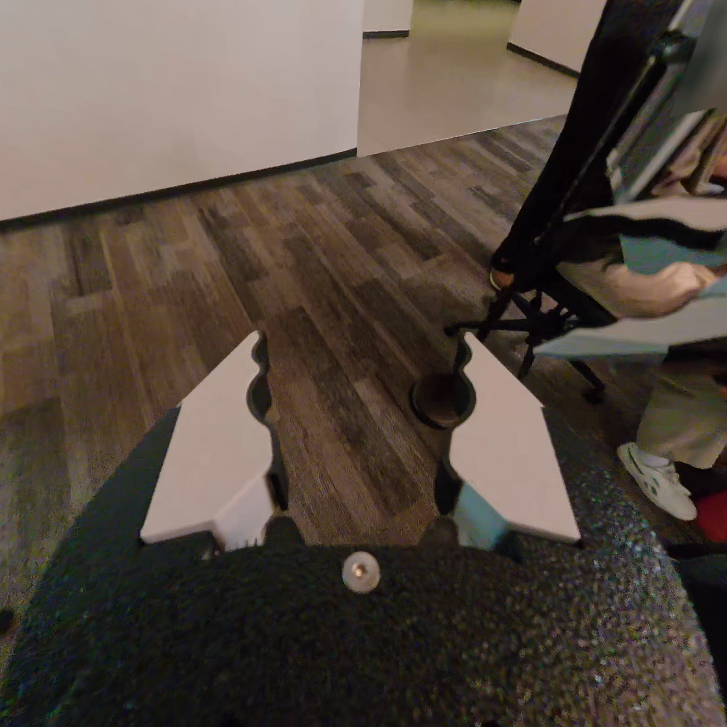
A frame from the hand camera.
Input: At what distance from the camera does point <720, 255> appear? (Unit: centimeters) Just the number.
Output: 19.7
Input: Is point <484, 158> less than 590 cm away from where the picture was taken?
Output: Yes
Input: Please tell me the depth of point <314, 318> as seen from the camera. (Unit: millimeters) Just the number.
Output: 1470
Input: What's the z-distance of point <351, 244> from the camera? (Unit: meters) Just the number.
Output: 1.789
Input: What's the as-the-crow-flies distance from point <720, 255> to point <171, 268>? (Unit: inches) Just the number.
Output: 74.5
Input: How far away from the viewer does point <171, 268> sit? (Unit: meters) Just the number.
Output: 1.577
